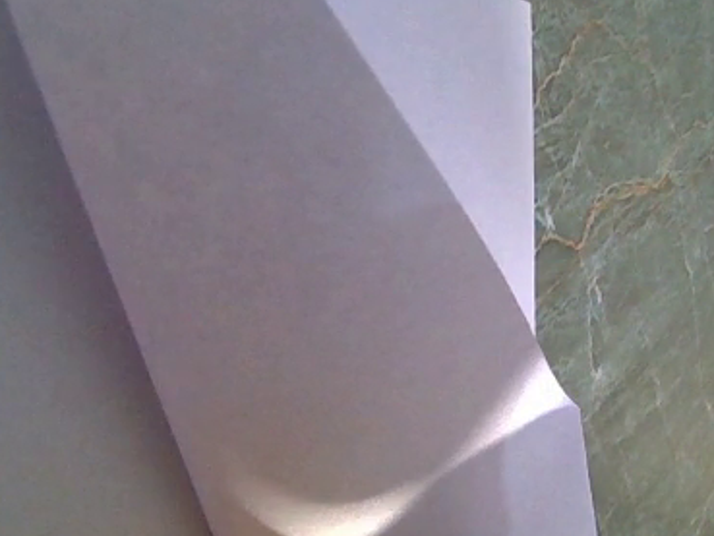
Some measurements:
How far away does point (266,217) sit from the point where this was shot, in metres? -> 0.081
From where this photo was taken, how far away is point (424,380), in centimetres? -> 9.6
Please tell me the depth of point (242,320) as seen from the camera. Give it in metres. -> 0.080
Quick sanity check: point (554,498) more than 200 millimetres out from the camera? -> no
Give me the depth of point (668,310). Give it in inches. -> 5.5
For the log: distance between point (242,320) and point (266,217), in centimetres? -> 1.1
